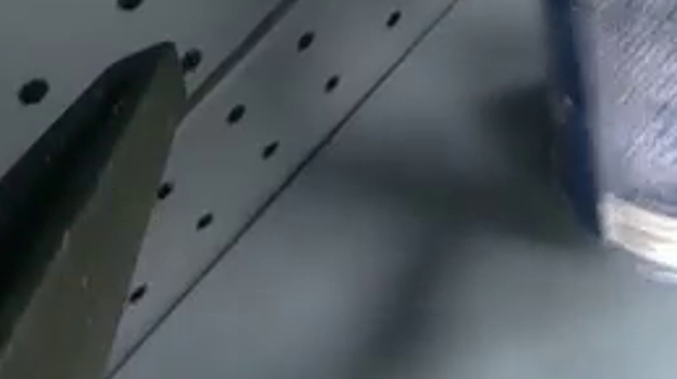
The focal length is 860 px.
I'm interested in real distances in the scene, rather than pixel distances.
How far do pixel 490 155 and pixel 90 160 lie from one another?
143 millimetres

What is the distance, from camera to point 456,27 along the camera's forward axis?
0.792 ft

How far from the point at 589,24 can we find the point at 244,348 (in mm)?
135

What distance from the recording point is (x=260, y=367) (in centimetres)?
22.6

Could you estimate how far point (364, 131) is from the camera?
24.0 cm

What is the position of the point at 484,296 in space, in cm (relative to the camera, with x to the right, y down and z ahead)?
(3.7, 2.7, 21.5)

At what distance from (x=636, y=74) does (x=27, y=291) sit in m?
0.09

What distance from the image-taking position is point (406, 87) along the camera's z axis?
24.0 cm

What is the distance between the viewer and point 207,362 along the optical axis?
230mm

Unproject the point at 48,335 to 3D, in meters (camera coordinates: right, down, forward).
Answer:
(-0.028, 0.014, 0.089)

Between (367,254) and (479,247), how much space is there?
0.098ft

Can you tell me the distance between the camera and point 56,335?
0.297 feet

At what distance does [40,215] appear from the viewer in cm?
9.7

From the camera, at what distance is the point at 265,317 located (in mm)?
230

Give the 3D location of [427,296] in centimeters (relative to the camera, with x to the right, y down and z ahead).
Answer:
(2.3, 2.7, 21.9)

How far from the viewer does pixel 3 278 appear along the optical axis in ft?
0.30

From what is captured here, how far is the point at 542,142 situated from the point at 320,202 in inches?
2.46
